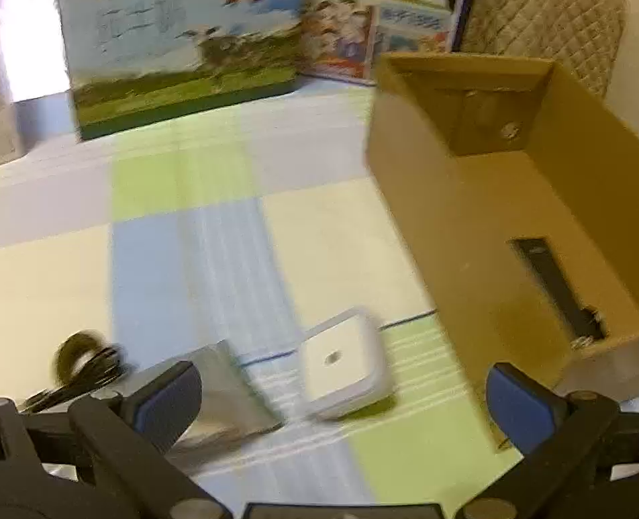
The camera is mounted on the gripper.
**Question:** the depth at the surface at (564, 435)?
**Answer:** roughly 7.9 centimetres

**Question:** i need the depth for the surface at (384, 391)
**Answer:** roughly 30.7 centimetres

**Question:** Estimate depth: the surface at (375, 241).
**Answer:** roughly 45.0 centimetres

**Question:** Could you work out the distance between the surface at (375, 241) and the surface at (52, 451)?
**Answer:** roughly 38.4 centimetres

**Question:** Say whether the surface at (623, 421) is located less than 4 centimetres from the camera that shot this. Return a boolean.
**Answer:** false

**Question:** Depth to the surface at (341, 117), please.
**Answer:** roughly 58.1 centimetres

